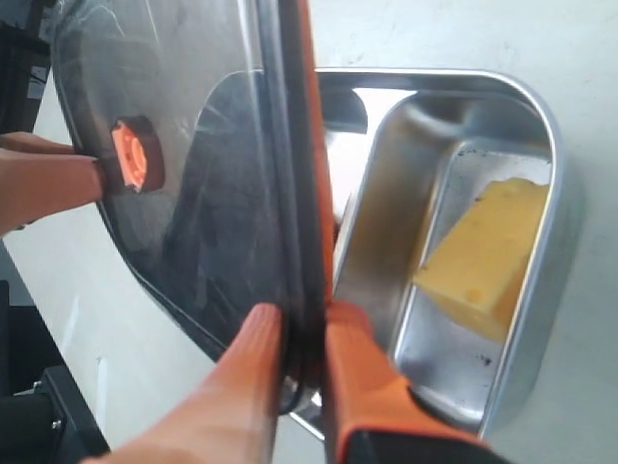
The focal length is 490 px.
Q: Find the distance between the point at (129,303) and the camera. Give it in cm. Reply in plain English.
A: Roughly 46.9 centimetres from the viewpoint.
Q: Roughly how far is the point at (14,236) from the point at (342,14) in the actual scene, in cm? Reply in plain English.
A: I get 68.7 centimetres.
Q: Can you tell how far the point at (342,14) is from the camera, in cm? Reply in plain English.
A: The camera is 32.2 centimetres from the point at (342,14).
Q: Which object lies further away from the lens, the point at (10,60) or the point at (389,242)? Reply in plain English.
A: I'd go with the point at (10,60).
